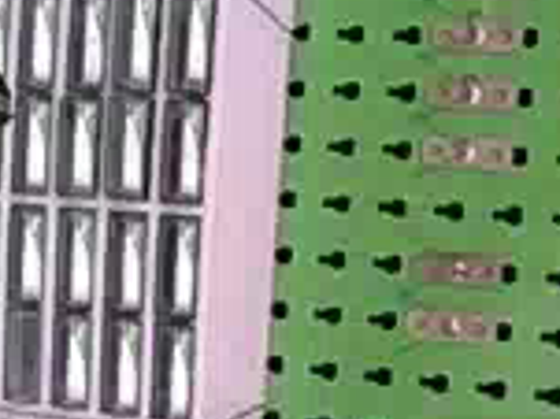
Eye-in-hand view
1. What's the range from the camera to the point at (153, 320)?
The point at (153, 320) appears at a camera distance of 59.5 cm.
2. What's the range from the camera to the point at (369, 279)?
The point at (369, 279) appears at a camera distance of 70.5 cm.
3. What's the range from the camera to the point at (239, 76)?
The point at (239, 76) appears at a camera distance of 62.9 cm.
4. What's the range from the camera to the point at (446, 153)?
The point at (446, 153) appears at a camera distance of 68.9 cm.
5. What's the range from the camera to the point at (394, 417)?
The point at (394, 417) appears at a camera distance of 68.9 cm.
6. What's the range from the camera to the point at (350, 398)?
The point at (350, 398) appears at a camera distance of 70.3 cm.
